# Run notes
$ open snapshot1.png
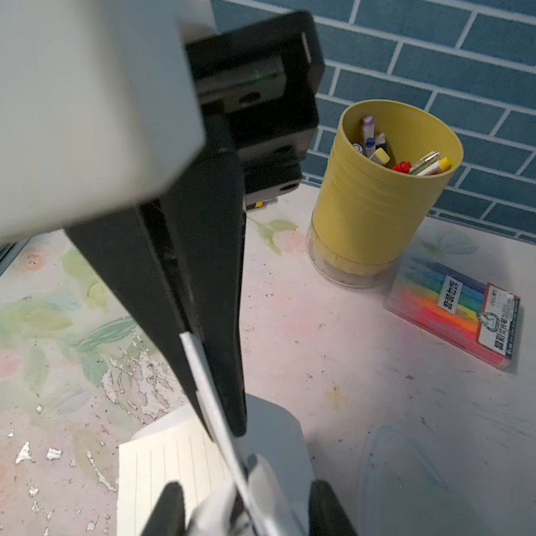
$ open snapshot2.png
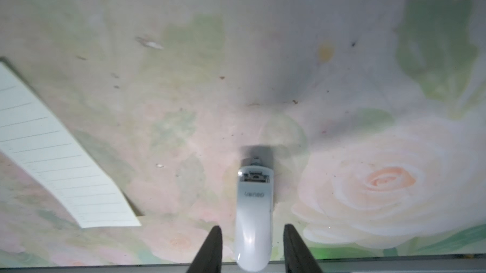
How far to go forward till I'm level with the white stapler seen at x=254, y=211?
10 millimetres forward.
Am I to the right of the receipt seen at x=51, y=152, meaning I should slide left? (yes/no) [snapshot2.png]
Yes
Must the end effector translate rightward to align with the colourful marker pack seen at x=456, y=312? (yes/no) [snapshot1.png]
Yes
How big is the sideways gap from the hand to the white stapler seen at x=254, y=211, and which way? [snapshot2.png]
3 millimetres right to line up with the white stapler seen at x=254, y=211.
